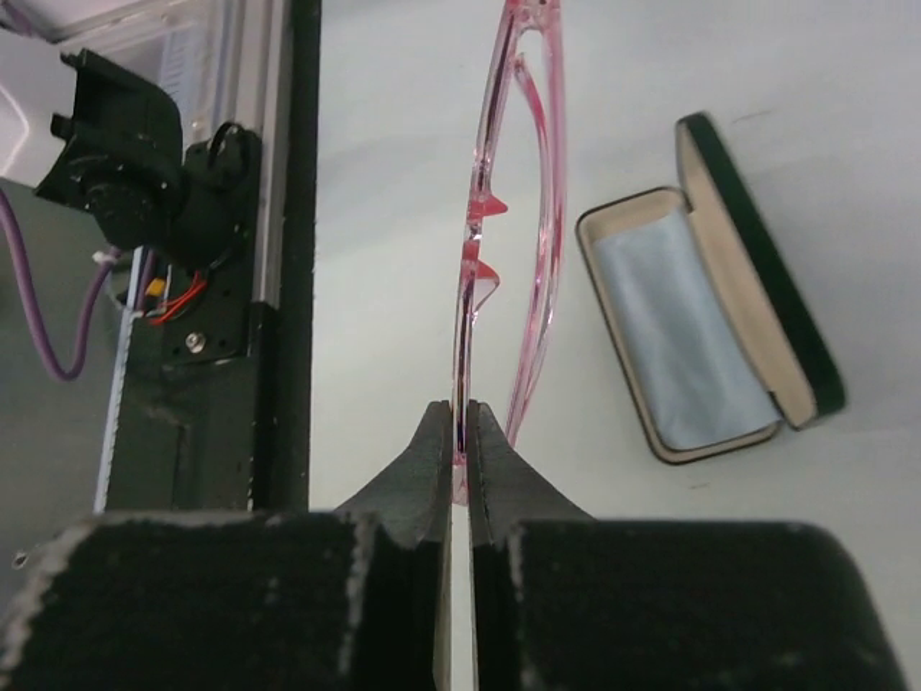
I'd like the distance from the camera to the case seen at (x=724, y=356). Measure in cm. 31.9cm
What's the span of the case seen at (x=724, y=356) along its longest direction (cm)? 16.5cm
